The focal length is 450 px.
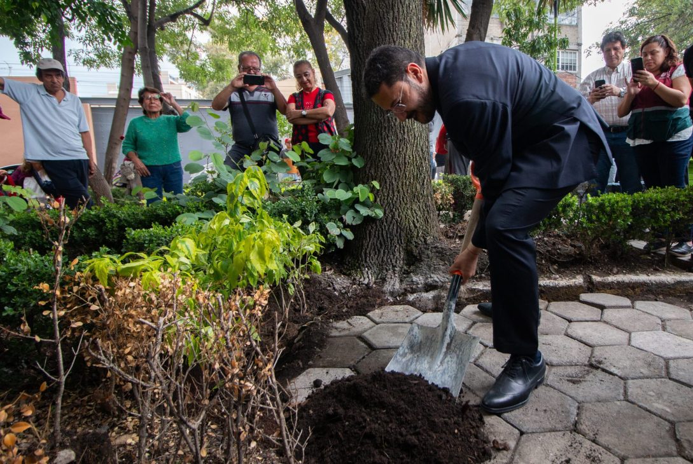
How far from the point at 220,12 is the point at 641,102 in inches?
491

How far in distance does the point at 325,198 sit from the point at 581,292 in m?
2.09

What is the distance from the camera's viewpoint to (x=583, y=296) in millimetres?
3393

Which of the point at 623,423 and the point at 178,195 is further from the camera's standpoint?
the point at 178,195

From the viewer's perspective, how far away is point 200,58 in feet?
50.2

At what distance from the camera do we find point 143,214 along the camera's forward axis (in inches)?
144

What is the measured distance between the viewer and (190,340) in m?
1.62

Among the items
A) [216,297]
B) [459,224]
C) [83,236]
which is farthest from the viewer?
[459,224]

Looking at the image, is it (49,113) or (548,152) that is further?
(49,113)

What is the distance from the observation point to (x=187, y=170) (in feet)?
10.8

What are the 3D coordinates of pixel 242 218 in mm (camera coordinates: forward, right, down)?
(2285, -525, -69)

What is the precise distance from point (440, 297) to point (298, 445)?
6.07 ft

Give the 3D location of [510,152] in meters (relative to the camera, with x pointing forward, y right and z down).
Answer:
(2.02, 0.74, -0.36)

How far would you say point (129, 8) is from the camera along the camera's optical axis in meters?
8.02

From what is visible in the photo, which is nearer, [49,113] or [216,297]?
[216,297]

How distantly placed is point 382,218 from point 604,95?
255 centimetres

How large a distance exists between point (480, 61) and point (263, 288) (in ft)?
4.42

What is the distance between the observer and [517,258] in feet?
6.72

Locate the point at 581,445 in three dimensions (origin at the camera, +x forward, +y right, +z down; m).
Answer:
(1.81, 0.95, 0.86)

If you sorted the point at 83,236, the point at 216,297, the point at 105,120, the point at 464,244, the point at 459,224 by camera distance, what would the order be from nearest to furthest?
the point at 216,297
the point at 464,244
the point at 83,236
the point at 459,224
the point at 105,120

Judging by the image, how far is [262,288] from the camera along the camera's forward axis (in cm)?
166

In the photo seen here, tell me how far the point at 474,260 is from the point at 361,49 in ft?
7.25

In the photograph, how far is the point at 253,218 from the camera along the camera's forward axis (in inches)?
96.5
